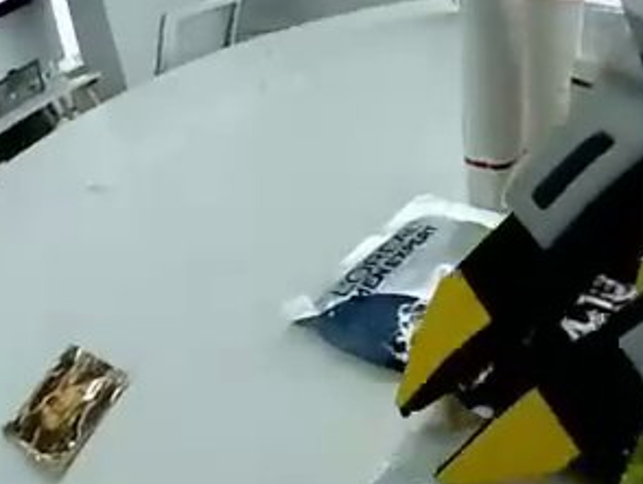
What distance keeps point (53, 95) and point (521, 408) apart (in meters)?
2.67

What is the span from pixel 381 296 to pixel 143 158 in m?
0.36

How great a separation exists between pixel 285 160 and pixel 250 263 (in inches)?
5.10

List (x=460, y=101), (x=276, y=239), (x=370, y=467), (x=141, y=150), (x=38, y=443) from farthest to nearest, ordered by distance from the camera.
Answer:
(x=141, y=150), (x=460, y=101), (x=276, y=239), (x=38, y=443), (x=370, y=467)

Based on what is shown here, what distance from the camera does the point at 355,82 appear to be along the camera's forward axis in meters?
0.52

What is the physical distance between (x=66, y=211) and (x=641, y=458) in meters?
0.47

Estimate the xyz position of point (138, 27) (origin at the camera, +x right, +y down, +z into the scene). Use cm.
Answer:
(-112.2, -132.6, 242.2)

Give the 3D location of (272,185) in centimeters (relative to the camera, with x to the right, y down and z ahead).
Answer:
(-3.5, -4.0, 32.4)

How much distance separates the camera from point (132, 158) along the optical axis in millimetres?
475

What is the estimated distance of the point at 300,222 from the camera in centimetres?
27.3

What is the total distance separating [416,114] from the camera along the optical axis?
391 mm

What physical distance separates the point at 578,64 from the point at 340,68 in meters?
0.46

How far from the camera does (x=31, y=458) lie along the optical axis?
170 millimetres

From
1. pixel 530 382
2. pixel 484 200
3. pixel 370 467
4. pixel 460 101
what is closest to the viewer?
pixel 530 382

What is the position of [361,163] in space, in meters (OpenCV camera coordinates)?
(0.027, -0.056, 0.324)

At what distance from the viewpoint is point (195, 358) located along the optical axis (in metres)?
0.20

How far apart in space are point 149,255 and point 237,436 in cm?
16.3

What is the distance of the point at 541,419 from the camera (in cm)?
9.5

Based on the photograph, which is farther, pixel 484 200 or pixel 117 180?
pixel 117 180

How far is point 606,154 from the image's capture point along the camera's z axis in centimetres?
9.7

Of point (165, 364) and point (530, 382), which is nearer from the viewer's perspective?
point (530, 382)

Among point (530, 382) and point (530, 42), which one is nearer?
point (530, 382)

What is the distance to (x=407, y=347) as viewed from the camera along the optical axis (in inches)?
6.72
